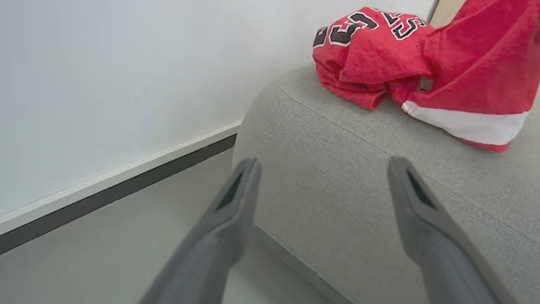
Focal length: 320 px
i need the depth for the numbered garment @ (368,43)

35.5 centimetres

is the spot at (66,83) behind the spot at (432,277) depth-wise
(Y/N)

Y

what's the real distance the numbered garment @ (368,43) to the spot at (196,54)

35.6 centimetres

Is the spot at (405,290) nearer the camera than the spot at (169,47), or is it the reverse?

the spot at (405,290)

Let me know whether the spot at (32,12) is farther from the camera than 20 centimetres. (Y/N)

Y

